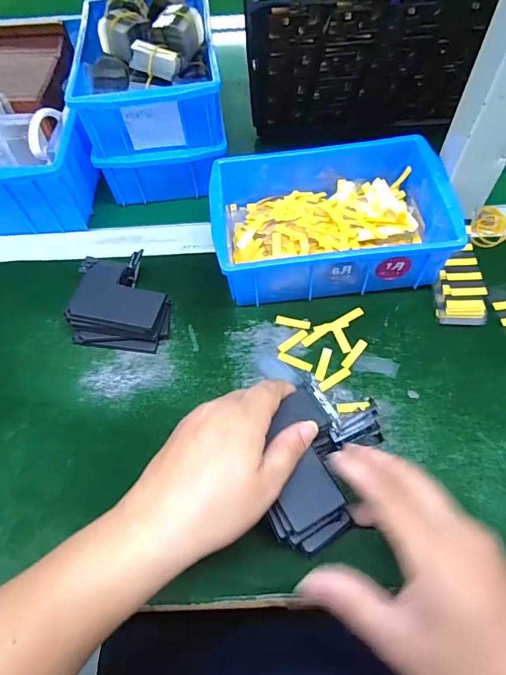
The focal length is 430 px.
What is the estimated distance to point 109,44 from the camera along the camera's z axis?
16.42 inches

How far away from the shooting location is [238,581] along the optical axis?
27.4 cm

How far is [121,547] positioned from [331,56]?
0.398 metres

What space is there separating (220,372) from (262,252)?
0.116 meters

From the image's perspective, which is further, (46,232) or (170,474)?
(46,232)

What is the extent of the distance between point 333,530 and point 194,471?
0.108 metres

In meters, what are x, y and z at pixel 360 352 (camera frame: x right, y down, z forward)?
(0.090, 0.013, 0.358)

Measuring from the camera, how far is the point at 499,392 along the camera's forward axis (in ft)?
1.104

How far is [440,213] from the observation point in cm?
36.2

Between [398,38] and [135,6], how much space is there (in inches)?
10.81

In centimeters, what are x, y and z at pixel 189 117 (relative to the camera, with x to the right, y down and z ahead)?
(-5.8, -20.0, 38.6)

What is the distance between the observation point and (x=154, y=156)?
411 millimetres

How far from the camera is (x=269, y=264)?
13.41 inches

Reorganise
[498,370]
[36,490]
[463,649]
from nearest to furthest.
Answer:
[463,649]
[36,490]
[498,370]

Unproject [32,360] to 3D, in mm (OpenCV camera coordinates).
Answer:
(-191, 20, 368)

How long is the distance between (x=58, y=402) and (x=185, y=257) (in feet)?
0.576

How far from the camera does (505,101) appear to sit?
29.7 cm

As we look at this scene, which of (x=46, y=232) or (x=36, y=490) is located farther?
(x=46, y=232)

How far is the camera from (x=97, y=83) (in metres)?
0.414

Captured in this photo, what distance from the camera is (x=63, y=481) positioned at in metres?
0.314

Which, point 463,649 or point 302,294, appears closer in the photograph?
point 463,649

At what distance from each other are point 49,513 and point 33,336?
0.155 metres

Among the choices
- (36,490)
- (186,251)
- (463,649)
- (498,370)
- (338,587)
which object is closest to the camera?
(463,649)
